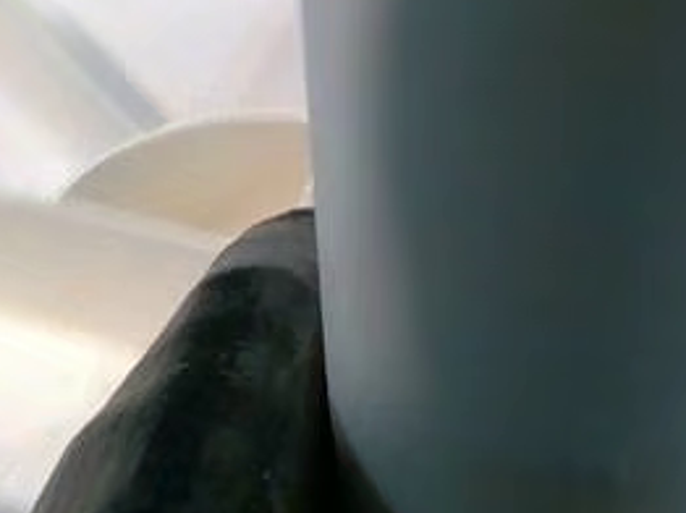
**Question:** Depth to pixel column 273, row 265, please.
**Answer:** approximately 7.4 cm

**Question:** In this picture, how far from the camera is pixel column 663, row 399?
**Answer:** approximately 5.2 cm

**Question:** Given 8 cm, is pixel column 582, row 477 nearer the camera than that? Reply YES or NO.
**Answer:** YES

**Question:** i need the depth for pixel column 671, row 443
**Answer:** approximately 5.4 cm

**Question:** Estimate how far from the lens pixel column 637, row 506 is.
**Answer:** approximately 5.7 cm

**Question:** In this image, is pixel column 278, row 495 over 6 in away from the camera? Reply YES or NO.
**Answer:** NO

